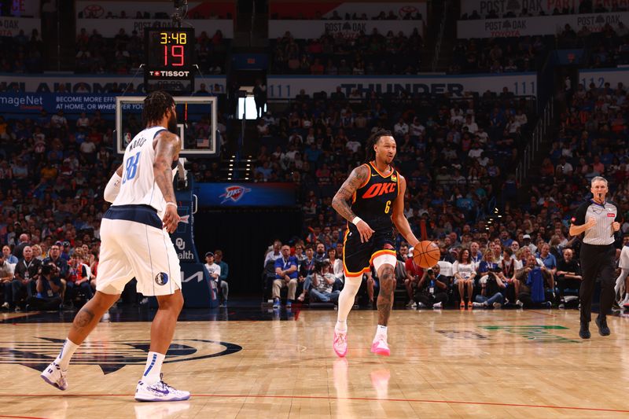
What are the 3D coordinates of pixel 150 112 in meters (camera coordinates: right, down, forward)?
(-1.26, -0.75, 6.04)

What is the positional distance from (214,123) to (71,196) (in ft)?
30.6

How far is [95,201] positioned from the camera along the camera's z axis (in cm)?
2262

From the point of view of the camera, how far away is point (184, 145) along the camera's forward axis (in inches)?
610

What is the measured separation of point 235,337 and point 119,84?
730 inches

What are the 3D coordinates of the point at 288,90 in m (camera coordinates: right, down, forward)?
(-0.93, -4.24, 27.89)

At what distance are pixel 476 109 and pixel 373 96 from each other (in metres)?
3.54

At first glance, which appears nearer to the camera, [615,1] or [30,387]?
[30,387]

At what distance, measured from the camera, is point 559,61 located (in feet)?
93.1

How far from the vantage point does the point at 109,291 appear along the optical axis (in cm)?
585

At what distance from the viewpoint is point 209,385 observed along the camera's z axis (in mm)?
6414

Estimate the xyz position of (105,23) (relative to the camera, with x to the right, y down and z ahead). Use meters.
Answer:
(-7.96, -7.11, 30.02)

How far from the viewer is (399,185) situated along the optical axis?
8.62m

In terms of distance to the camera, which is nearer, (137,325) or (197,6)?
(137,325)

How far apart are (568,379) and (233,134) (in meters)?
20.9

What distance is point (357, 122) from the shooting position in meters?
25.8

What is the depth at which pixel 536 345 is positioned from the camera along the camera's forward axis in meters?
9.46

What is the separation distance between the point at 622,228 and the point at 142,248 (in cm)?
1690

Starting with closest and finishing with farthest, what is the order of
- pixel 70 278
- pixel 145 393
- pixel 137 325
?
pixel 145 393 < pixel 137 325 < pixel 70 278

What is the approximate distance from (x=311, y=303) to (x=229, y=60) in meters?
13.9

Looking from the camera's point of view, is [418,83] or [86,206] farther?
[418,83]

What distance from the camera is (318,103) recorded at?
26.8m

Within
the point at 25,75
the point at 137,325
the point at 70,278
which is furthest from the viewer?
the point at 25,75
